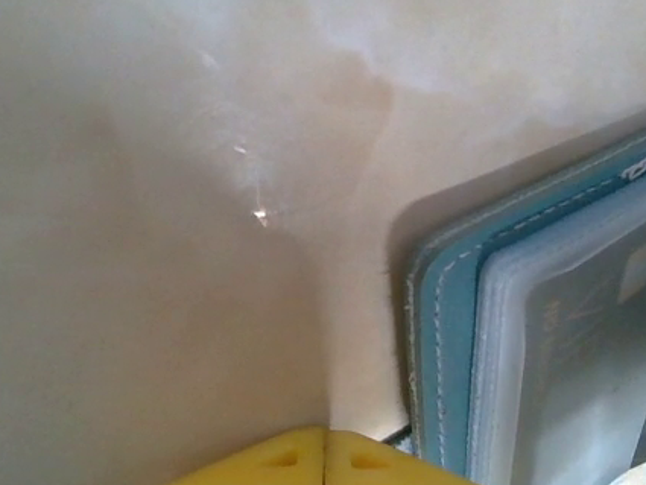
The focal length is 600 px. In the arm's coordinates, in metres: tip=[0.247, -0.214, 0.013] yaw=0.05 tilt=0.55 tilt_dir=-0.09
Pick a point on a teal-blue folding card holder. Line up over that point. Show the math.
Teal-blue folding card holder: at (444, 330)
Where the gripper would land: (320, 454)
Gap right in the picture ≈ 0.018 m
Gap up in the picture ≈ 0.021 m
Picture right, in the arm's axes = (cos(yaw), sin(yaw)) = (cos(0.05), sin(0.05)) = (0.999, 0.050)
Picture up, in the arm's axes = (-sin(yaw), cos(yaw)) = (-0.050, 0.999)
Move = gap right × picture right + gap up × picture up = 0.018 × (0.999, 0.050) + 0.021 × (-0.050, 0.999) = (0.017, 0.022) m
Target = tip + move = (0.247, -0.214) + (0.017, 0.022) = (0.264, -0.192) m
Distance to move = √(0.017² + 0.022²) = 0.028 m
Lined up before moving (within 0.02 m)? 0.028 ≥ 0.02, so no
